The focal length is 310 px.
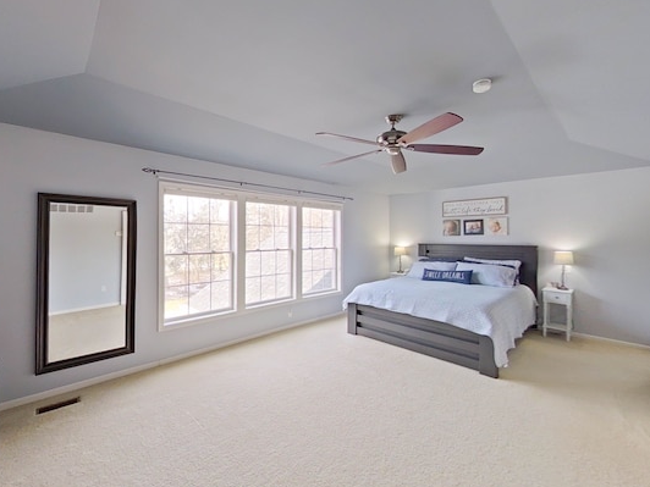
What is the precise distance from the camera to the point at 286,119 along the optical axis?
2992mm

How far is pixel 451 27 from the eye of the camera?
1.66 metres

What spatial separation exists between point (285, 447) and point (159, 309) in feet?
7.44

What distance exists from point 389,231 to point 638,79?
16.2 ft

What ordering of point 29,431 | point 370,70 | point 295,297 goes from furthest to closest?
point 295,297, point 29,431, point 370,70

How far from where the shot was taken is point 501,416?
2.55 m

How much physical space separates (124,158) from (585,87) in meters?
4.22

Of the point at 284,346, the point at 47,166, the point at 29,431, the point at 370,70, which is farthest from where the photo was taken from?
the point at 284,346

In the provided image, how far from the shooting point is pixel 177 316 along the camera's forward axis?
391 centimetres

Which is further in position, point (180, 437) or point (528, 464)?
point (180, 437)

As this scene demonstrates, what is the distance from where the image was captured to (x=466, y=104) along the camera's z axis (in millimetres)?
2624

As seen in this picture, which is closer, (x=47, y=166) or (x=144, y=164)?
(x=47, y=166)

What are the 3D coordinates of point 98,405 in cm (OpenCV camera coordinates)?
(-197, 142, 285)

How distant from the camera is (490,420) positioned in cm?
251

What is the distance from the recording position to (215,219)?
4.28 m

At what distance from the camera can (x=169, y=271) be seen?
384 cm

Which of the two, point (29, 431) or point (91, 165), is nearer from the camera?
point (29, 431)

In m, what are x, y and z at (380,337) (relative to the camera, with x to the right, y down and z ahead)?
(0.79, 1.31, 4.40)

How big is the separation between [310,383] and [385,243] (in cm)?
410

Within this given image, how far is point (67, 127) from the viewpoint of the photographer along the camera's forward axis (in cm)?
292

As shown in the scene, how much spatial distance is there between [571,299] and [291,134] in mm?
4362

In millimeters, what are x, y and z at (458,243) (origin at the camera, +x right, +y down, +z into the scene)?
(2481, -4, 5709)

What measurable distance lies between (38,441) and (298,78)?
3232 millimetres
